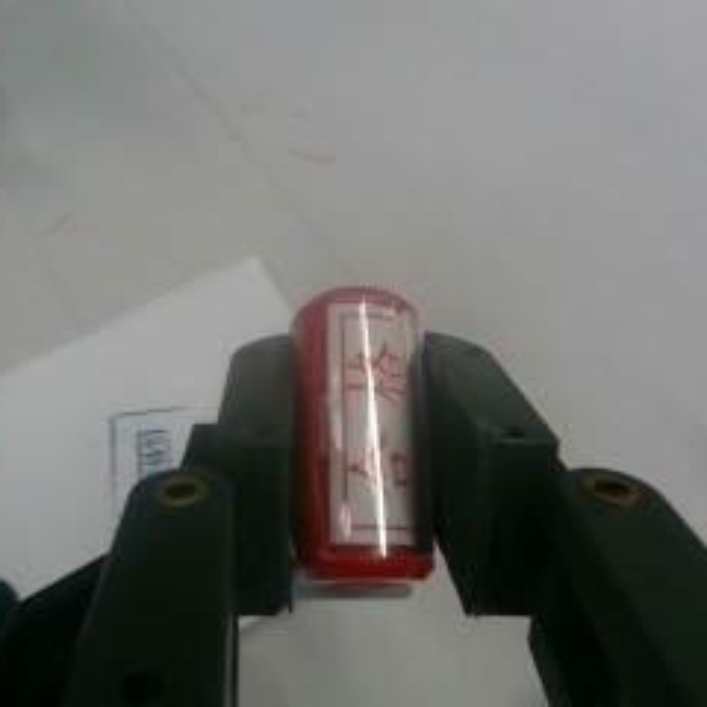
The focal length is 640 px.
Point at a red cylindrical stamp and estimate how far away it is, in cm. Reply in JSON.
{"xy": [357, 514], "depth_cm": 8.8}
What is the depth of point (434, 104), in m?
0.277
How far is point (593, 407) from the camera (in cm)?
20.5
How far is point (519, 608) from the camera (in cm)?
7.8
